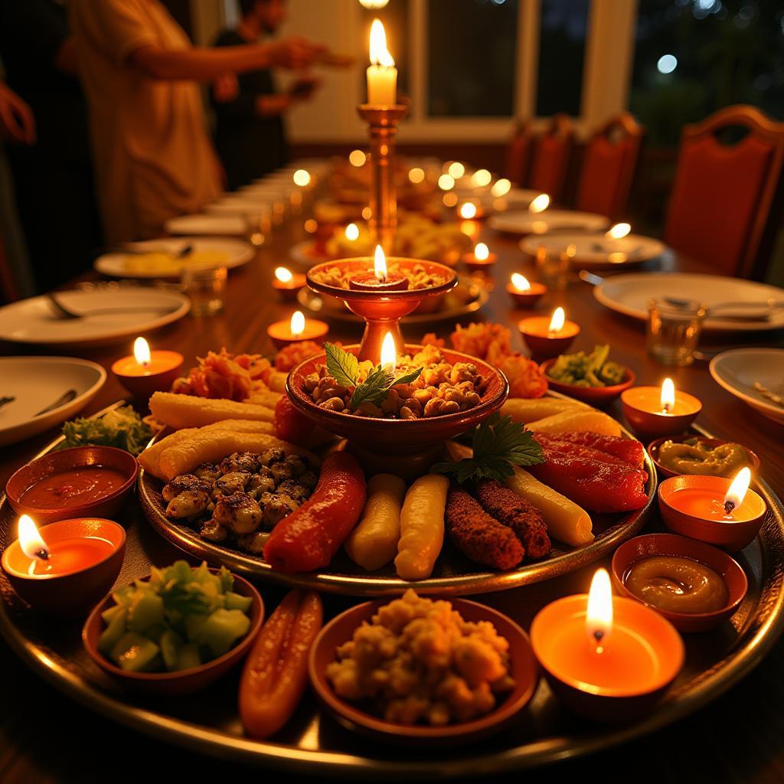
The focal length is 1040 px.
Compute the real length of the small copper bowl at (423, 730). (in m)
0.108 m

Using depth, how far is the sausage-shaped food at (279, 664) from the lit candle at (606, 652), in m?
0.164 m

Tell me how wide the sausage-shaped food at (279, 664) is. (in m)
0.030 m

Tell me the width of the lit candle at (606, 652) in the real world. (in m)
0.075 m

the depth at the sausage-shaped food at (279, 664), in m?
0.518 m

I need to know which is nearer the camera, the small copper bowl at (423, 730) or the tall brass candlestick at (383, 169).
the small copper bowl

